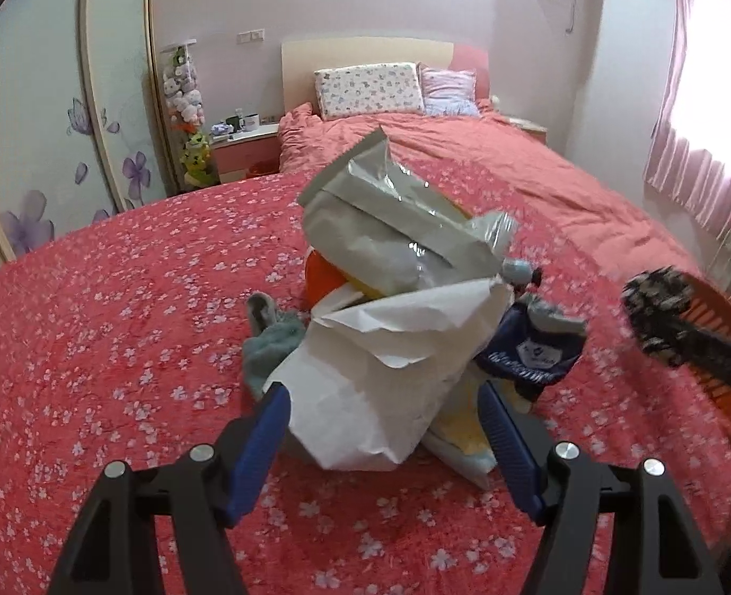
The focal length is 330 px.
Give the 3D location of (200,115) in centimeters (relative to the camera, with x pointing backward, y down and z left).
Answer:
(-166.9, -117.1, 107.7)

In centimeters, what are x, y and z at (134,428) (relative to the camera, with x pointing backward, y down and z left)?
(-16.1, 8.2, 15.3)

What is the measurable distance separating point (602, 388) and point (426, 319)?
0.505 ft

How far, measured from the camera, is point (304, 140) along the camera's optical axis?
1.394 metres

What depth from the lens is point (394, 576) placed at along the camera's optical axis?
0.109 meters

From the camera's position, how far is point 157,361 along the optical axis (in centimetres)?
20.1

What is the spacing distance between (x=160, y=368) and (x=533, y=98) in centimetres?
311.6

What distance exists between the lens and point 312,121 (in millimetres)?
1628

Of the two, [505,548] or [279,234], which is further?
[279,234]

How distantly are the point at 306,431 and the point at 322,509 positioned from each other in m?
0.050

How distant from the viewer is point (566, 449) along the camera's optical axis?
0.212 feet

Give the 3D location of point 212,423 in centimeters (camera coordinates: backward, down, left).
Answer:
(-16.9, 7.4, 9.2)

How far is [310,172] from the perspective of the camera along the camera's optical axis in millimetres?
441

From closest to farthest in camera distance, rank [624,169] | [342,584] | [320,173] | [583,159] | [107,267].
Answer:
1. [342,584]
2. [320,173]
3. [107,267]
4. [624,169]
5. [583,159]

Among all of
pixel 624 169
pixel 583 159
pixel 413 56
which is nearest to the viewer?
pixel 413 56

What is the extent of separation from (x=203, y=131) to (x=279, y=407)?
2267 mm

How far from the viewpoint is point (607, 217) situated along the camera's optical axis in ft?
3.030

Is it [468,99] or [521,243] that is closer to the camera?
[521,243]

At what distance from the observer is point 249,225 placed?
335mm

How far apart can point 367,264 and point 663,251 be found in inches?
47.23

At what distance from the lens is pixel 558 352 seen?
6.05 inches

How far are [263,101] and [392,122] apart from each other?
92.4 centimetres

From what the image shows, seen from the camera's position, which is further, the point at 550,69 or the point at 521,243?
the point at 550,69
